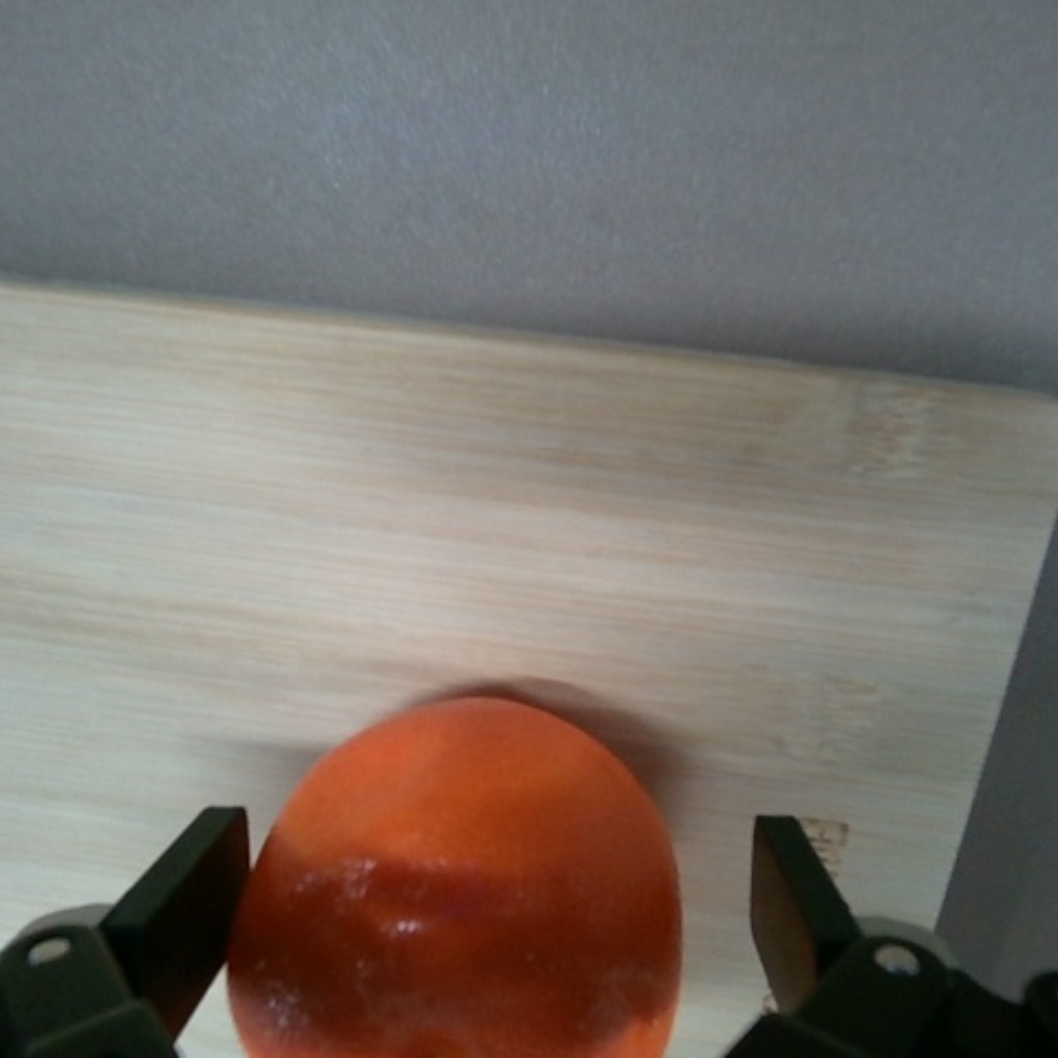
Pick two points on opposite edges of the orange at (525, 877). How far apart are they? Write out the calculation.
True size ≈ 6.9 cm
Opposite edges: (252, 877), (677, 877)
Size in the image = 677 - 252 = 425 px
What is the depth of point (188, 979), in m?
0.128
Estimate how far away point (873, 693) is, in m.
0.158
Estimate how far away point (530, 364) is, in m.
0.147
